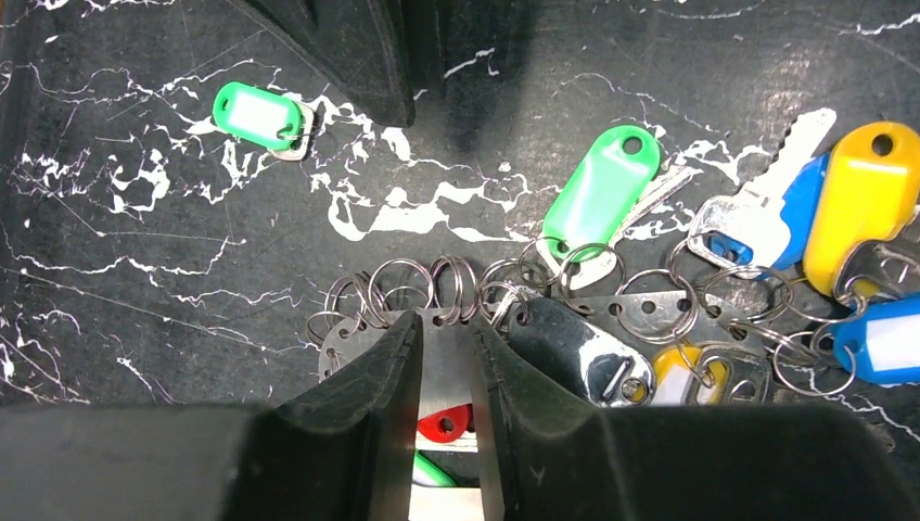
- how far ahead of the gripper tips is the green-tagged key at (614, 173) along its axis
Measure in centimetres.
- 3.7 cm
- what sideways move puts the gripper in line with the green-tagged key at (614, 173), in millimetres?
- 55 mm right
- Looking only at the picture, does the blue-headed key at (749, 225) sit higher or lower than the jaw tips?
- higher
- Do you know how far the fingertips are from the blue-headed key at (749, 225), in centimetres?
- 9.6 cm
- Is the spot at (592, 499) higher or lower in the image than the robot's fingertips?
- lower
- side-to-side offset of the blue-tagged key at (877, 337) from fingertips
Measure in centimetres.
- 11.6 cm right
